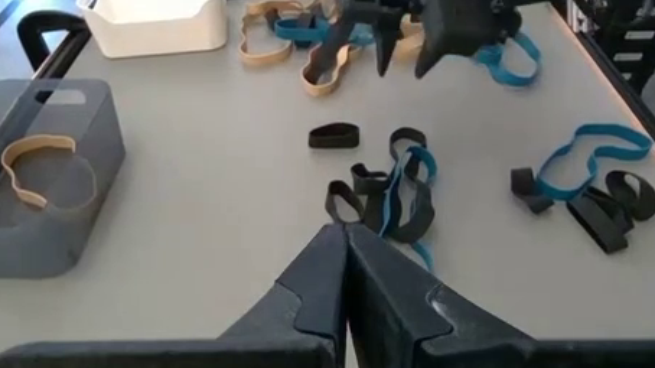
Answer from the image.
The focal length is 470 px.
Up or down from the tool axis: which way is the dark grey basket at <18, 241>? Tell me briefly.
Move down.

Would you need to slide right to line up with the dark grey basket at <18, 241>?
No

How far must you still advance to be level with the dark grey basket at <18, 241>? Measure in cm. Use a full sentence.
The axial distance from the jaws to the dark grey basket at <18, 241> is 22.5 centimeters.

